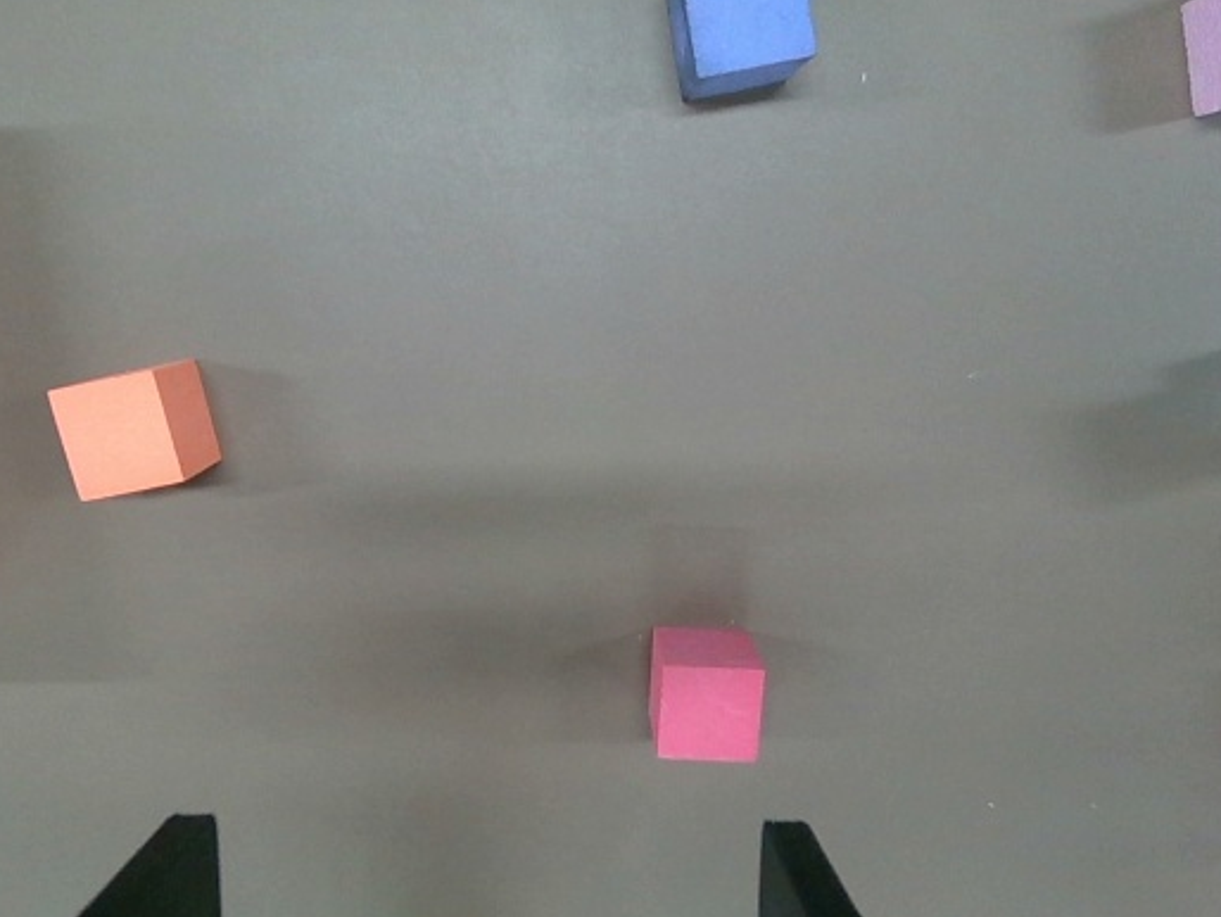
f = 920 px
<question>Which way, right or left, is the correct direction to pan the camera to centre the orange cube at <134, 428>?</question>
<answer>left</answer>
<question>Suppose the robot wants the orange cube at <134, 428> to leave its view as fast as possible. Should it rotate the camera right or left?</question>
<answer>right</answer>
